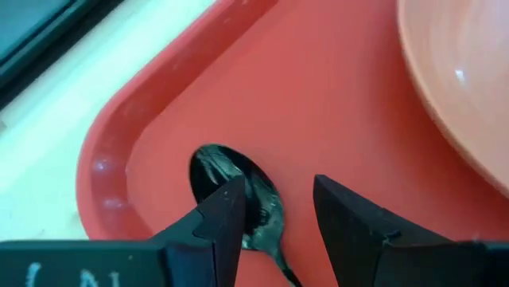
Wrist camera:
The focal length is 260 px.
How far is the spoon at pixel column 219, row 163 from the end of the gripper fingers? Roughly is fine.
5 centimeters
